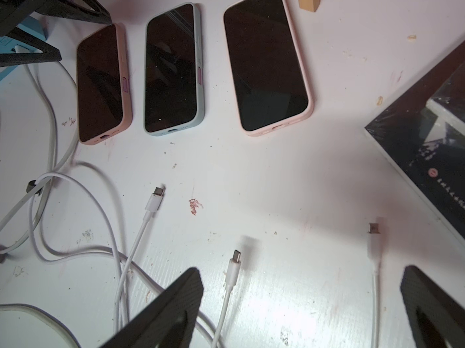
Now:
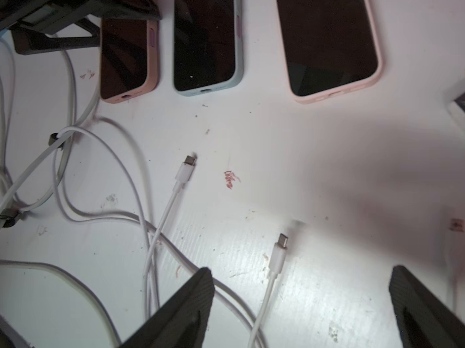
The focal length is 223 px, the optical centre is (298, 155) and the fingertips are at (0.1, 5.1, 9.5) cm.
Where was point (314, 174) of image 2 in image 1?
[264, 196]
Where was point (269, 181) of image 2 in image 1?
[227, 205]
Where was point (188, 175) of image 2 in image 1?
[157, 205]
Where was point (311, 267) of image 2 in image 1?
[264, 278]
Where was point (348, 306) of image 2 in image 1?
[295, 310]
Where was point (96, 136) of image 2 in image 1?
[73, 179]
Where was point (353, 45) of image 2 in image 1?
[289, 87]
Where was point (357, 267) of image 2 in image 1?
[301, 274]
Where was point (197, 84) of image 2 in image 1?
[165, 125]
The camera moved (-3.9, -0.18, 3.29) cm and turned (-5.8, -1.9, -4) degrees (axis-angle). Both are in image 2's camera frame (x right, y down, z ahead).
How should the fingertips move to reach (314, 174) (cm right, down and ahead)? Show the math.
Same point in image 1: (264, 196)
Lens distortion: small
With the camera's turn undone = (264, 196) rotated by (5.8, 1.9, 4) degrees = (270, 171)
Disparity in x = 270 - 314 = -44 px
Pixels from centre = 270 - 298 = -28 px
Depth = (focal length · move right - pixels from centre · move ahead) / disparity = (223 · (-3.9) - (-28) · 3.29) / (-44) = (-869.7 - (-92.12)) / (-44) = -777.58 / (-44) = 17.7 cm
Right of the camera = (x - centre x) · depth / focal length = (314 - 298) · 17.7 / 223 = 1.3 cm
Down from the camera = (y - centre y) · depth / focal length = (174 - 155) · 17.7 / 223 = 1.5 cm
From the fingertips = (right, down, depth) - fingertips = (1.3, 1.5, 17.7) - (0.1, 5.1, 9.5) = (1.2, -3.6, 8.2) cm
Would the fingertips close on that exact spot? no
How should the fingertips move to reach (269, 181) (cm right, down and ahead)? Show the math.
Same point in image 1: (227, 205)
Lens distortion: small
With the camera's turn undone = (227, 205) rotated by (5.8, 1.9, 4) degrees = (234, 177)
Disparity in x = 234 - 269 = -35 px
Pixels from centre = 234 - 298 = -64 px
Depth = (focal length · move right - pixels from centre · move ahead) / disparity = (223 · (-3.9) - (-64) · 3.29) / (-35) = (-869.7 - (-210.56)) / (-35) = -659.14 / (-35) = 18.8 cm
Right of the camera = (x - centre x) · depth / focal length = (269 - 298) · 18.8 / 223 = -2.4 cm
Down from the camera = (y - centre y) · depth / focal length = (181 - 155) · 18.8 / 223 = 2.2 cm
From the fingertips = (right, down, depth) - fingertips = (-2.4, 2.2, 18.8) - (0.1, 5.1, 9.5) = (-2.5, -2.9, 9.3) cm
Would the fingertips close on that exact spot? no
